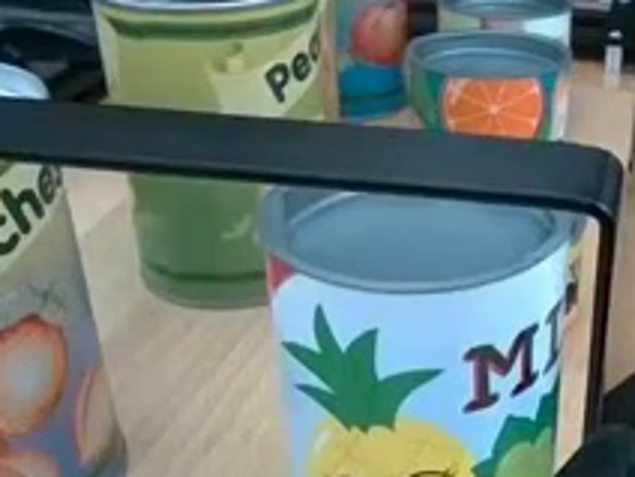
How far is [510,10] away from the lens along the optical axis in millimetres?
437

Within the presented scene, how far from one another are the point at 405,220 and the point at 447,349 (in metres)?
0.026

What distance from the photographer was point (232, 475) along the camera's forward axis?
0.859 ft

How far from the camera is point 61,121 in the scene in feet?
0.375

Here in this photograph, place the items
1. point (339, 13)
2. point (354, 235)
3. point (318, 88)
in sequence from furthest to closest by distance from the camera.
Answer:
point (339, 13) → point (318, 88) → point (354, 235)

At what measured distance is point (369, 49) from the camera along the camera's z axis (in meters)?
0.471

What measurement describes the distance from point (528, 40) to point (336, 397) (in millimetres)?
247

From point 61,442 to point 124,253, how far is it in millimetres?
144

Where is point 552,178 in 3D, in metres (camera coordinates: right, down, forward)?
(0.023, -0.006, 0.095)

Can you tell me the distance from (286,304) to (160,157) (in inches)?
3.39

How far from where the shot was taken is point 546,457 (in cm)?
20.8

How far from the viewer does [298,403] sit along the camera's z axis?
201 millimetres

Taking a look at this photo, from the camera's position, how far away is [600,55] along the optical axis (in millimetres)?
710

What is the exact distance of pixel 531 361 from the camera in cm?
18.8

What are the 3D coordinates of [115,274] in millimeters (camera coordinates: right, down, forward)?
(-67, 13, 365)

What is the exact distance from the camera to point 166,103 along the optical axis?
0.305 metres

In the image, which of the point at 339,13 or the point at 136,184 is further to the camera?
the point at 339,13

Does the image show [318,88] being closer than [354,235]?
No

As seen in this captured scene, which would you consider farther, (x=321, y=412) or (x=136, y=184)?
(x=136, y=184)

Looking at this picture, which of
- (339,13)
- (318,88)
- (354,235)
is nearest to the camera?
(354,235)

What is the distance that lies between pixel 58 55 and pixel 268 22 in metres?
0.396

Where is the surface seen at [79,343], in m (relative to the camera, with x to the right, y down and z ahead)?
(-0.052, 0.024, 0.242)

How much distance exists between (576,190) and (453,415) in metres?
0.102
